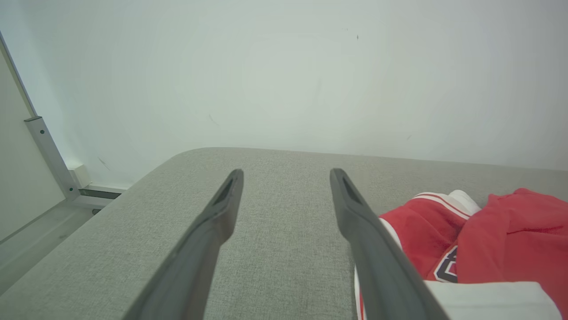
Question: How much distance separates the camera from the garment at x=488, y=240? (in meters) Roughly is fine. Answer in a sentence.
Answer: From where the picture was taken, the garment at x=488, y=240 is about 0.20 m away.

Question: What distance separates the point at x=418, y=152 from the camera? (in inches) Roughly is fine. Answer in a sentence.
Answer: The distance from the camera to the point at x=418, y=152 is 25 in.

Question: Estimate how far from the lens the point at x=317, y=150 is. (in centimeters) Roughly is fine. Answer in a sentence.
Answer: The point at x=317, y=150 has a depth from the camera of 66 cm.

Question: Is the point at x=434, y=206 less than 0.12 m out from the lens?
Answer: no

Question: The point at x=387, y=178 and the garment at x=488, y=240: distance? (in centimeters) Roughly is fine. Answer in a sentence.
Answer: A straight line from the point at x=387, y=178 to the garment at x=488, y=240 would be 18 cm long.

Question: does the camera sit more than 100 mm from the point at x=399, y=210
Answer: yes

